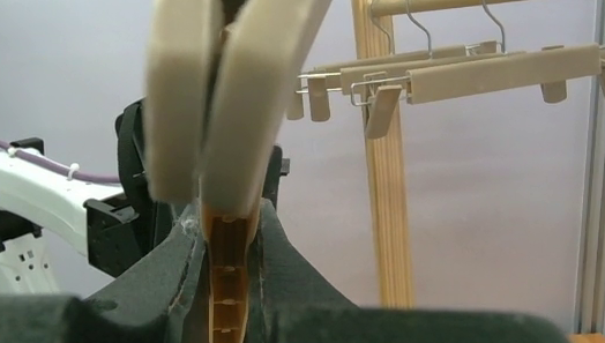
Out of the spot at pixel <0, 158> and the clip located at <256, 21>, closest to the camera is the clip located at <256, 21>.
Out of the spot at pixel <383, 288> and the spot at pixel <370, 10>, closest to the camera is the spot at pixel <370, 10>.
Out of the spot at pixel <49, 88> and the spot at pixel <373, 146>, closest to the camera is the spot at pixel <373, 146>.
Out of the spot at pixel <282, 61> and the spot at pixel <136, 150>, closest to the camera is the spot at pixel <282, 61>.
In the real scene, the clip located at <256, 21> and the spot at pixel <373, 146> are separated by 57.6 cm, point to point.
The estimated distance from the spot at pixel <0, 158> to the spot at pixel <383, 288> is 50.0 cm.
